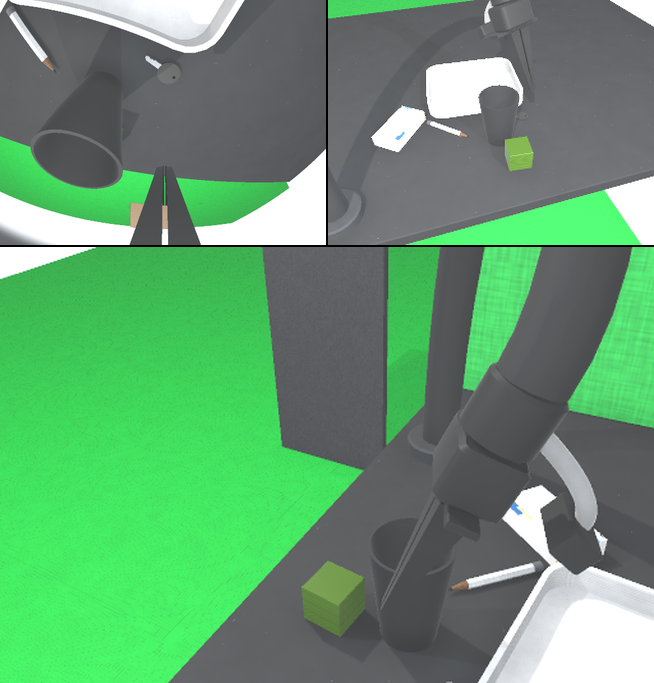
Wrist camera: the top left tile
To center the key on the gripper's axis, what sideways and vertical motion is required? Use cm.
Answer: 0.2 centimetres to the right, 8.0 centimetres up
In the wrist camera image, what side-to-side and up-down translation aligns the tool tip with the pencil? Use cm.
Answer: 15.6 centimetres to the left, 13.4 centimetres up
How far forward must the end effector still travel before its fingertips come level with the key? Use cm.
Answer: approx. 7.5 centimetres
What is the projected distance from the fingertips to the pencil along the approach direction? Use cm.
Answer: approx. 3.2 centimetres
